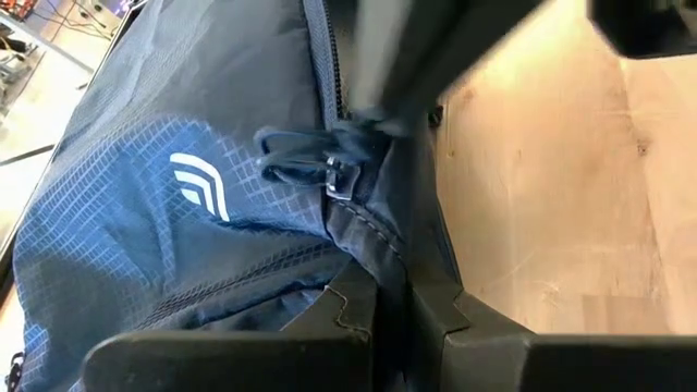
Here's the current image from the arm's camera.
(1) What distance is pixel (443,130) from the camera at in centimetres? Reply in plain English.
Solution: From the viewpoint of this photo, pixel (443,130) is 21.4 cm away.
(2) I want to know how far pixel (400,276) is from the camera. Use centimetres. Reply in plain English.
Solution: In this image, the depth of pixel (400,276) is roughly 8.1 cm.
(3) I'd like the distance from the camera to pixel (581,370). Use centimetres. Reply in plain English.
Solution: The distance between the lens and pixel (581,370) is 3.5 cm.
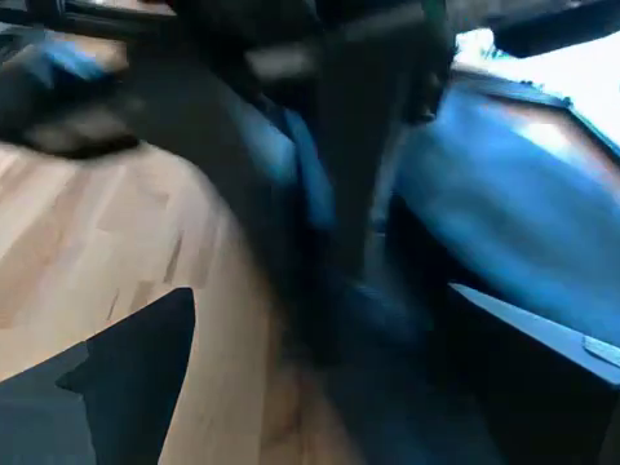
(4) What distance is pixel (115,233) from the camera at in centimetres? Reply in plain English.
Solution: From the viewpoint of this photo, pixel (115,233) is 29.0 cm away.
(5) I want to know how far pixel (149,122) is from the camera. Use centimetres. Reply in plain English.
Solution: In this image, the depth of pixel (149,122) is roughly 9.8 cm.
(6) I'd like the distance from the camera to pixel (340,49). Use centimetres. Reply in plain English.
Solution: The distance between the lens and pixel (340,49) is 8.5 cm.
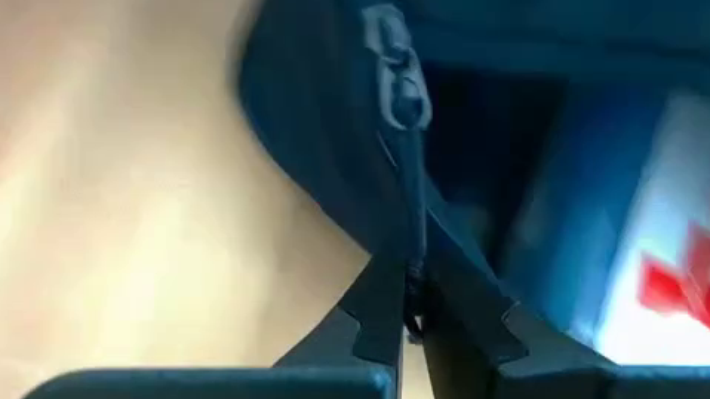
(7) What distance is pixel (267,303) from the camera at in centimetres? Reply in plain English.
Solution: From the viewpoint of this photo, pixel (267,303) is 16.6 cm away.
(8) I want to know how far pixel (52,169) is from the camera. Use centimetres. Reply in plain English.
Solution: In this image, the depth of pixel (52,169) is roughly 15.5 cm.
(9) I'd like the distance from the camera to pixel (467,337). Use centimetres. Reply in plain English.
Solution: The distance between the lens and pixel (467,337) is 6.8 cm.
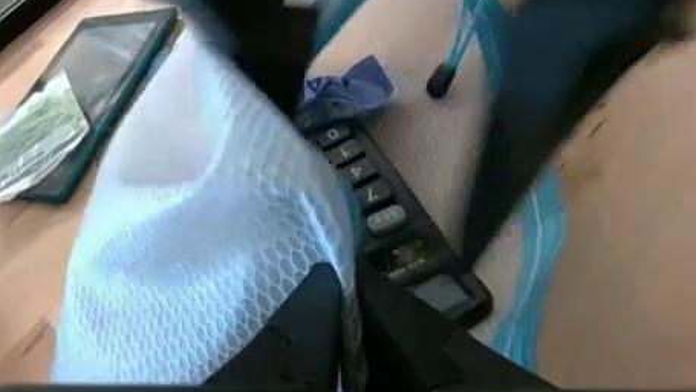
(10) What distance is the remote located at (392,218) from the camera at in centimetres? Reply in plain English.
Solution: From the viewpoint of this photo, the remote located at (392,218) is 21.0 cm away.
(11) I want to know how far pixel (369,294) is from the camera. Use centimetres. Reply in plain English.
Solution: In this image, the depth of pixel (369,294) is roughly 8.7 cm.
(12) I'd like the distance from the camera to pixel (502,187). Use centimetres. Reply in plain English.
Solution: The distance between the lens and pixel (502,187) is 12.5 cm.
